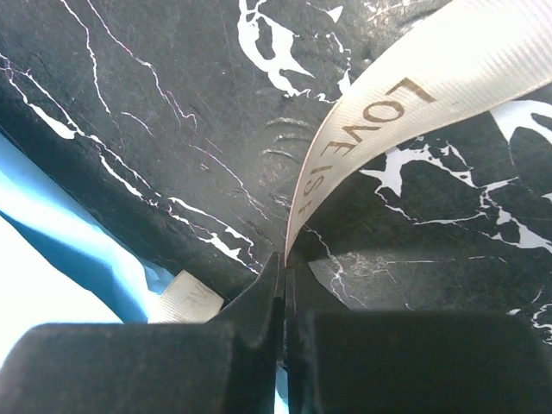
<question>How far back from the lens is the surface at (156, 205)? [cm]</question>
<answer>Roughly 18 cm</answer>
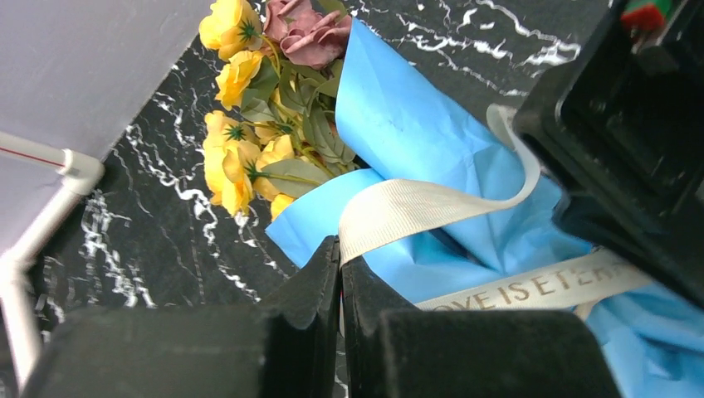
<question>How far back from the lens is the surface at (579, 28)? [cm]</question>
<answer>Roughly 27 cm</answer>
